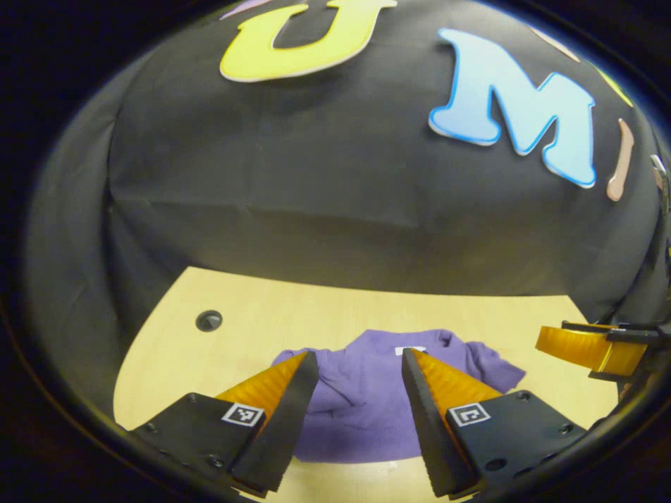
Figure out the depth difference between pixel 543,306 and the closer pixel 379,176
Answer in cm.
7.8
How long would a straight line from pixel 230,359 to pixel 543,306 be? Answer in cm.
82.0
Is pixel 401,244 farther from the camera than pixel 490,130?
yes
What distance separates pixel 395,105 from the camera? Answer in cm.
29.1
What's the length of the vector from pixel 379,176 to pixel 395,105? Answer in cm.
15.1
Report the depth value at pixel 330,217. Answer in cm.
41.8
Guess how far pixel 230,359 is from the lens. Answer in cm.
32.8
